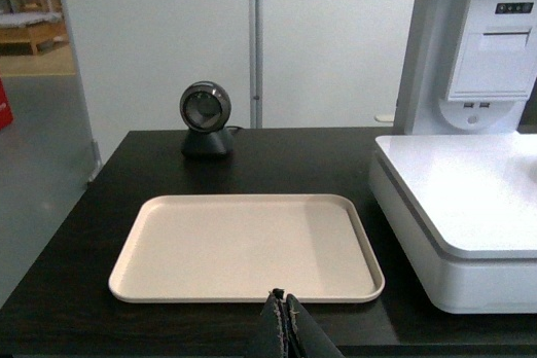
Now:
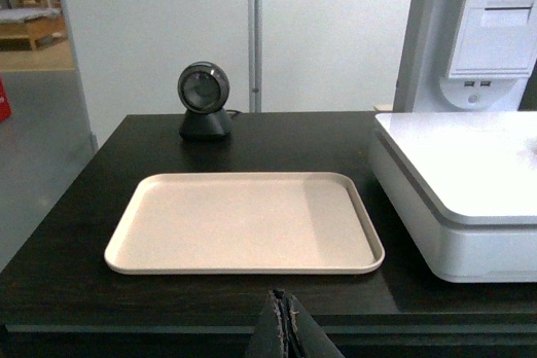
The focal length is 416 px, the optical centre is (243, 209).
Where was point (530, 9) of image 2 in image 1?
[528, 34]
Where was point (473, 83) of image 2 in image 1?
[472, 105]
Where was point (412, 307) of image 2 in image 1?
[411, 337]
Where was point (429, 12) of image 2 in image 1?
[429, 36]
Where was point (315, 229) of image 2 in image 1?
[316, 255]
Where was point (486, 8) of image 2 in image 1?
[484, 33]
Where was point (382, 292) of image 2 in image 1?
[382, 322]
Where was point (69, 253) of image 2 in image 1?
[73, 280]
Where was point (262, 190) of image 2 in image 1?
[264, 213]
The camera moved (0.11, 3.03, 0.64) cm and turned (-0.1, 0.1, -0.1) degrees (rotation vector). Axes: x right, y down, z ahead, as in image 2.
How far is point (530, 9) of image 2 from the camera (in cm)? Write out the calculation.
Same point in image 1: (528, 34)
Lens distortion: small
With the camera's turn undone = (528, 34) rotated by (0.1, -0.1, 0.1) degrees = (527, 34)
Disparity in y = 34 - 9 = 25 px
Pixels from centre = 34 - 209 = -175 px
Depth = (focal length * move down - pixels from centre * move ahead) / disparity = (416 * 3.03 - (-175) * 0.64) / 25 = (1260.48 - (-112)) / 25 = 1372.48 / 25 = 54.9 cm
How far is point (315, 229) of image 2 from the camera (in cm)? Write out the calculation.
Same point in image 1: (316, 255)
Lens distortion: small
With the camera's turn undone = (316, 255) rotated by (0.1, -0.1, 0.1) degrees = (315, 254)
Disparity in y = 254 - 229 = 25 px
Pixels from centre = 254 - 209 = 45 px
Depth = (focal length * move down - pixels from centre * move ahead) / disparity = (416 * 3.03 - 45 * 0.64) / 25 = (1260.48 - 28.8) / 25 = 1231.68 / 25 = 49.3 cm
